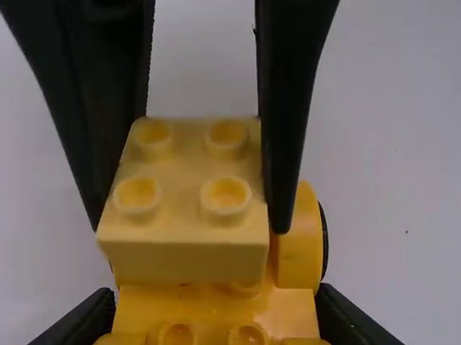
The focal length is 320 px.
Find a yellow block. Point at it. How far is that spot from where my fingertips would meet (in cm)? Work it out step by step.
Where the fingertips would meet: pixel (213, 304), depth ≈ 9.5 cm
Yellow block: pixel (183, 218), depth ≈ 6.7 cm
Ahead = object depth − fingertip depth = 6.7 − 9.5 = -2.8 cm
Right of the fingertips ≈ -0.6 cm
Down from the fingertips ≈ -2.8 cm
Distance = √(ahead² + right² + down²) = √((-2.8)² + (-0.6)² + (-2.8)²) = 4.0 cm
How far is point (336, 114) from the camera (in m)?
0.153
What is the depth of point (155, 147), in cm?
7.5
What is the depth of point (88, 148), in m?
0.065
